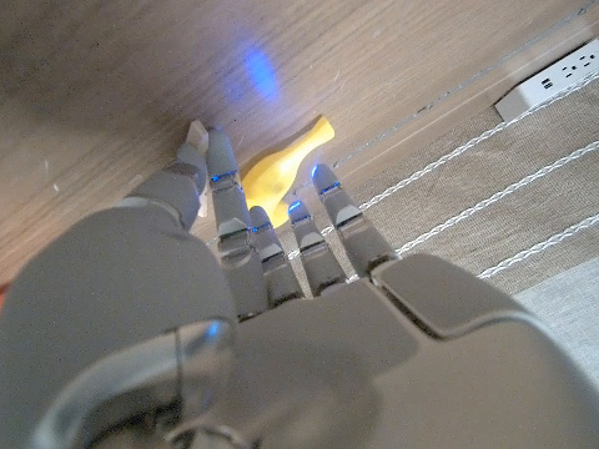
The segment joining point <55, 90> and the banana @ <282, 160> has a length of 13.5 cm.
Point <29, 168> sits deeper in the scene than point <69, 60>, by 2.9 cm.
Measured from the camera, the banana @ <282, 160> is 20.5 cm away.
